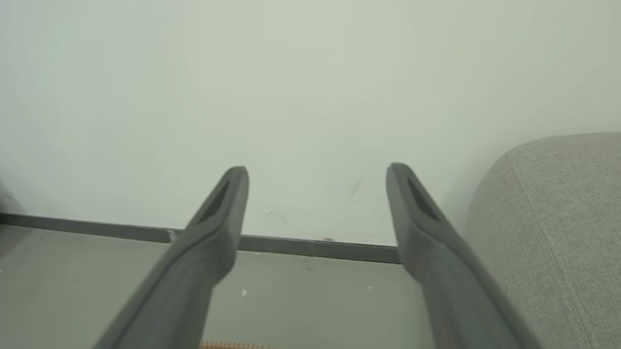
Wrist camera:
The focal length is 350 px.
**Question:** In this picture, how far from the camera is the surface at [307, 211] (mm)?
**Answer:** 701 millimeters

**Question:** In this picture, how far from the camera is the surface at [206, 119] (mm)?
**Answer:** 627 millimeters

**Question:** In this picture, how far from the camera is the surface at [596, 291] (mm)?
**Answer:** 259 millimeters

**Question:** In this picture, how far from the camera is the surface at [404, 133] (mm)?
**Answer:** 552 millimeters

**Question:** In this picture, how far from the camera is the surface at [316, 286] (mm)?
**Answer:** 705 millimeters

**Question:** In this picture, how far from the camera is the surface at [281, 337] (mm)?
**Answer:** 622 millimeters

